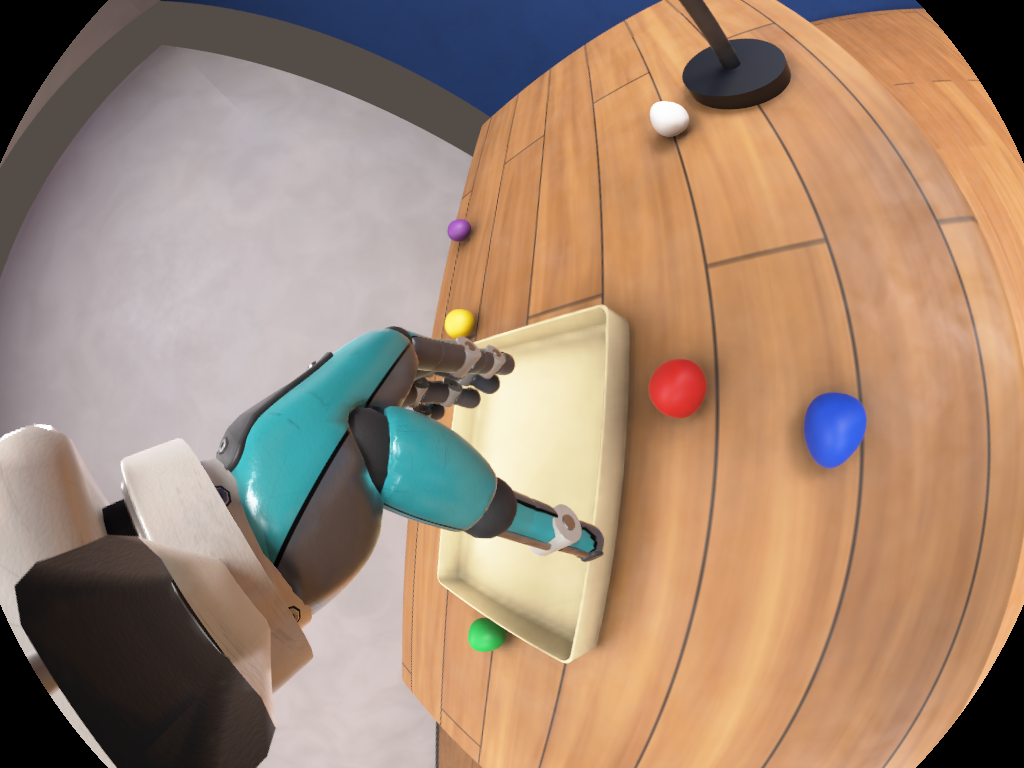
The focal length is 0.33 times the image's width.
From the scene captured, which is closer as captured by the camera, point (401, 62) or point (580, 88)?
point (580, 88)

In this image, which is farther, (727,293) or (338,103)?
(338,103)

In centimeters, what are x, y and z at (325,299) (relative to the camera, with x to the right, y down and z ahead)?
(-97.7, -44.3, 153.7)

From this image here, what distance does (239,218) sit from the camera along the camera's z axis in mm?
1195

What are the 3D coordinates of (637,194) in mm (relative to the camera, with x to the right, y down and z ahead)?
(123, -186, 278)

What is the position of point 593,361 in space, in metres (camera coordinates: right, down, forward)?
(0.069, -0.019, 0.281)

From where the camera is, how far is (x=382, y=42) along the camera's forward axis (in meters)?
1.152

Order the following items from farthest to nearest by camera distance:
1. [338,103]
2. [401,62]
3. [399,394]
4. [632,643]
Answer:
[338,103]
[401,62]
[632,643]
[399,394]

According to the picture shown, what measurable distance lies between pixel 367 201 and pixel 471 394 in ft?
6.877

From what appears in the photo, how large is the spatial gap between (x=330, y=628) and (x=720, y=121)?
2.289 metres

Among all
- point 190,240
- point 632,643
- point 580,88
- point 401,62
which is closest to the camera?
point 632,643

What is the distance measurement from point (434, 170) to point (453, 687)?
2626 millimetres

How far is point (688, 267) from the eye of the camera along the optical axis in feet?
0.749

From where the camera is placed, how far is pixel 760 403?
0.172 meters

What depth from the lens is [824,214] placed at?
5.54 inches

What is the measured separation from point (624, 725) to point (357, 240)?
2.100m

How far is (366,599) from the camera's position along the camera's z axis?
149.4cm

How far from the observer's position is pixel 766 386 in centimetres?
17.1

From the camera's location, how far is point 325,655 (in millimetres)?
1250

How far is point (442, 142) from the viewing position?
207.9 cm

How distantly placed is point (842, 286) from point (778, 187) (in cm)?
9.6

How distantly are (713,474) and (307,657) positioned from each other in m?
0.225

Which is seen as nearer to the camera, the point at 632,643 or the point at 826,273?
the point at 826,273
